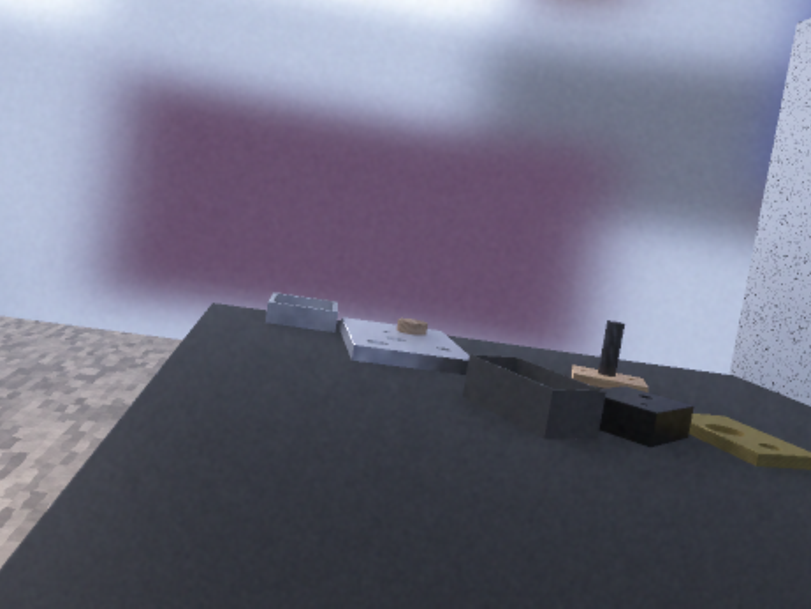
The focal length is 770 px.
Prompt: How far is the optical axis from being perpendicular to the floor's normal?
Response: 6 degrees.

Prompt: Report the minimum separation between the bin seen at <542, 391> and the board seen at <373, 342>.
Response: 8.7 centimetres.

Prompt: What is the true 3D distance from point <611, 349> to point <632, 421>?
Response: 25.8 centimetres.

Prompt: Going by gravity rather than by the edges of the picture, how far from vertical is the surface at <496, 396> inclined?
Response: 0 degrees.

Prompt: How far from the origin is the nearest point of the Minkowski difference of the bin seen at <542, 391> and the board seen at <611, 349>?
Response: 17.0 centimetres.

